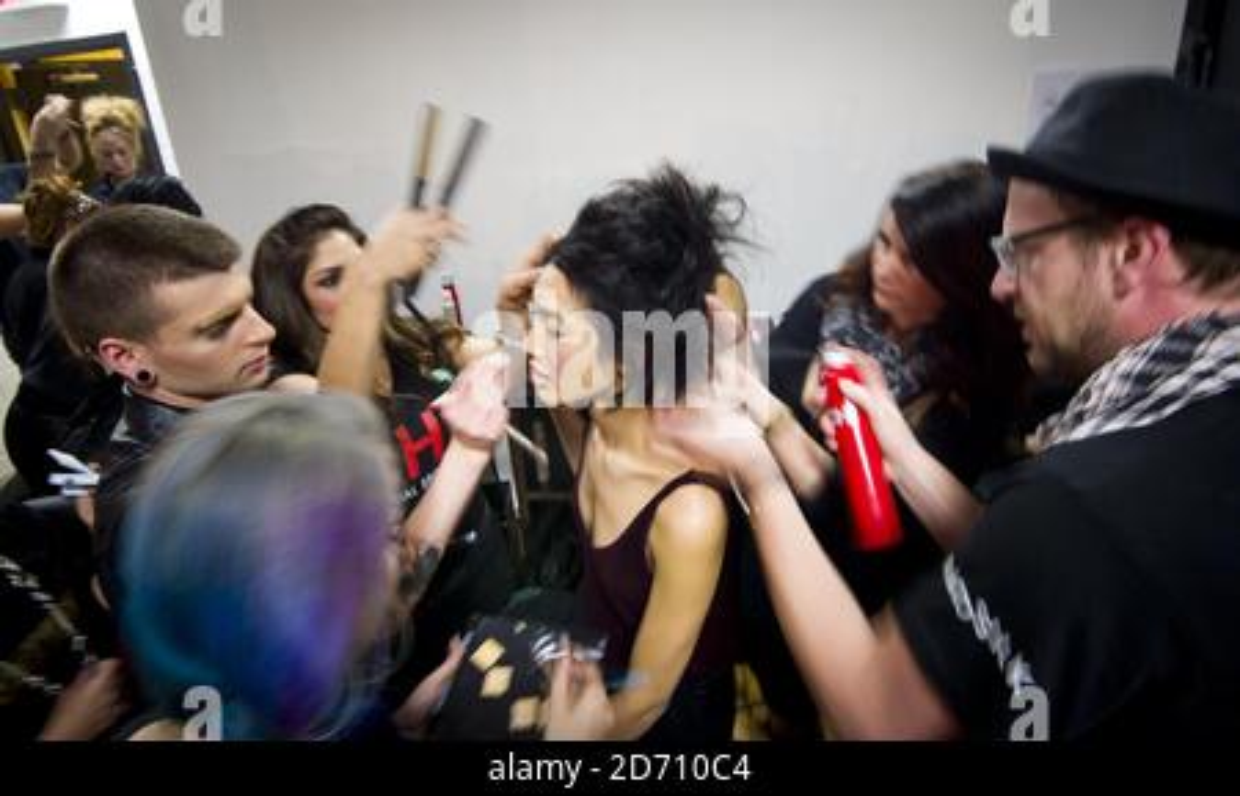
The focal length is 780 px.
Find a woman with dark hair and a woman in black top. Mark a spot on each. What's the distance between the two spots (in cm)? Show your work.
Woman with dark hair: at (624, 453), depth: about 104.3 cm
Woman in black top: at (918, 367), depth: about 99.1 cm
Offset in the image plane: about 39.1 cm
Depth offset = 104.3 - 99.1 = 5.2 cm
Straight-line distance = sqrt(offset in the image plane^2 + depth offset^2) = sqrt(39.1^2 + 5.2^2) = 39.4 cm
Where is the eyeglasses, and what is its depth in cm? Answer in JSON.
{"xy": [1029, 235], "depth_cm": 87.4}
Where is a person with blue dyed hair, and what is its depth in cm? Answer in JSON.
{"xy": [285, 574], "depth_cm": 82.7}
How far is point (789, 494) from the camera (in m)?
0.983
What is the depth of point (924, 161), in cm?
95.8
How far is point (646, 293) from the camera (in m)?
0.977
